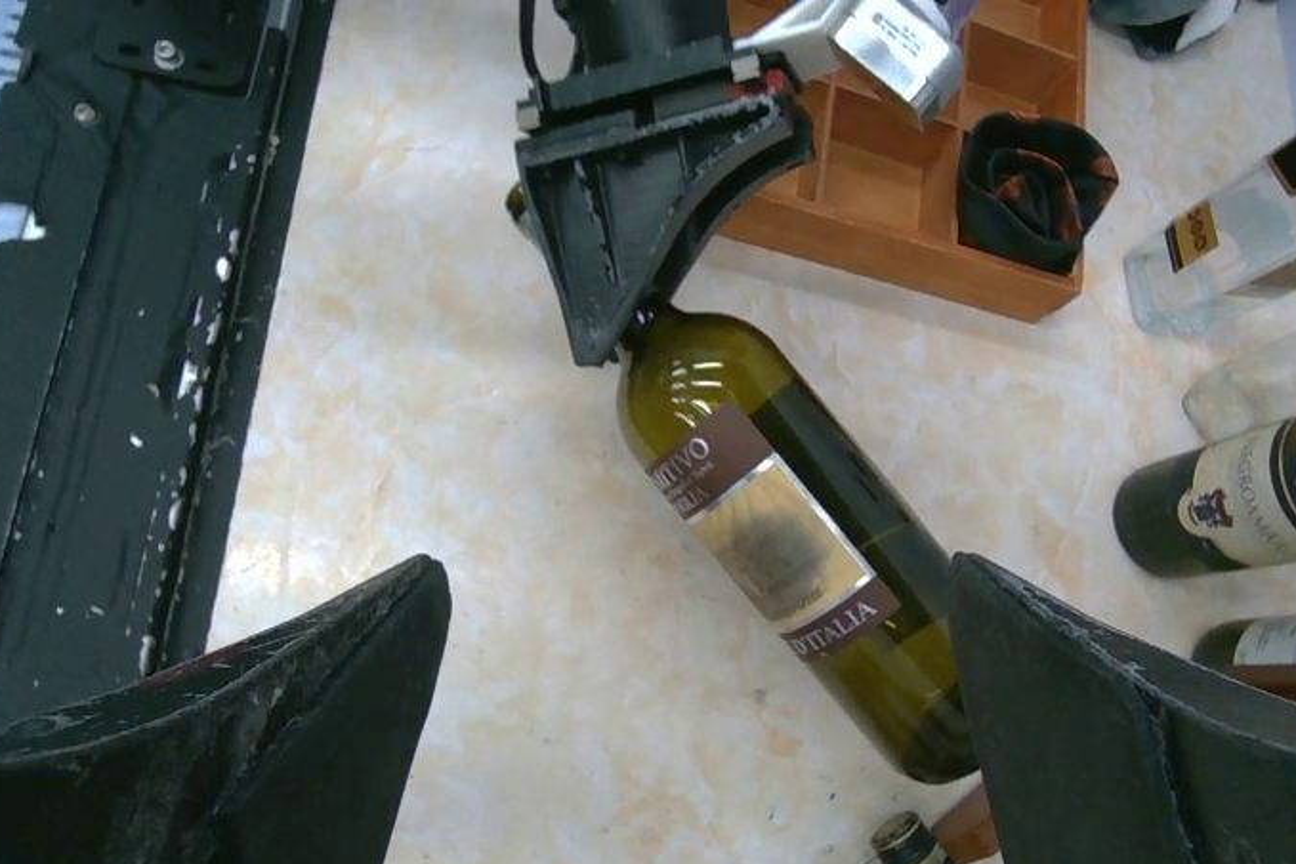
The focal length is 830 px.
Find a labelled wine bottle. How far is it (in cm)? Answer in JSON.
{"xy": [762, 472], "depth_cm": 30.6}
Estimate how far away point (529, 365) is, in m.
0.442
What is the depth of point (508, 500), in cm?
42.1
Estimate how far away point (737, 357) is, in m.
0.319
